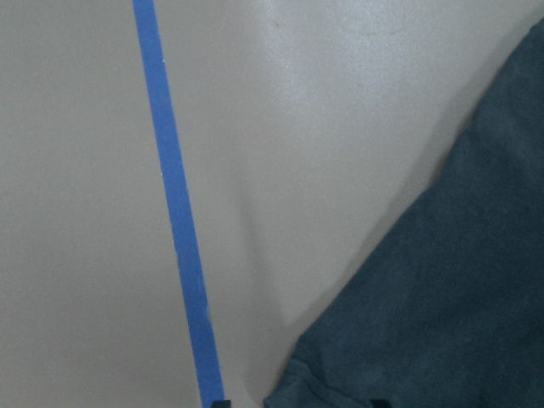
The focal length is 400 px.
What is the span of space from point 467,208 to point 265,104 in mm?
110

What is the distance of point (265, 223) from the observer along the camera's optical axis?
183 millimetres

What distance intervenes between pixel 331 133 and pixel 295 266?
67 mm

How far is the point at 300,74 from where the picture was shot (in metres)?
0.196

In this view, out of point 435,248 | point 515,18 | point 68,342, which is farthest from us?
point 515,18

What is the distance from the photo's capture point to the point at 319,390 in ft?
0.553

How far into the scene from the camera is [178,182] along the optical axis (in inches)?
7.15

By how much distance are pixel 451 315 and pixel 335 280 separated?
56 mm

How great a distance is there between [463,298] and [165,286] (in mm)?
137

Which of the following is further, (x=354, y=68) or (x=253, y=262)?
(x=354, y=68)

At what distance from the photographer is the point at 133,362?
168 mm

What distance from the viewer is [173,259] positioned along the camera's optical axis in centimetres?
17.6

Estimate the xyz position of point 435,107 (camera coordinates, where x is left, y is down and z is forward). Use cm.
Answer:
(-8.4, -5.1, 20.2)

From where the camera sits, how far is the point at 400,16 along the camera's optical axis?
20.8 centimetres

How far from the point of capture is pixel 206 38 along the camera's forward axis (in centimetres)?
19.4

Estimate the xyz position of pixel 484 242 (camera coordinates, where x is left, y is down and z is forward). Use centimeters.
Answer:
(-10.2, 1.7, 19.0)

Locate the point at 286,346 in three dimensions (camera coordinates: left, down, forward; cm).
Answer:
(-0.6, 6.2, 17.6)

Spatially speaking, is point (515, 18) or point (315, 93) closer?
point (315, 93)

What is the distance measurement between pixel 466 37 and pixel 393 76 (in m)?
0.049

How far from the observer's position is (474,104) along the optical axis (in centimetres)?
20.5

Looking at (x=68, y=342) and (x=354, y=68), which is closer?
(x=68, y=342)

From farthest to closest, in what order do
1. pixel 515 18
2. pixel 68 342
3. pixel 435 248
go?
pixel 515 18, pixel 435 248, pixel 68 342

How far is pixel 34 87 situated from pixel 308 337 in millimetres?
168
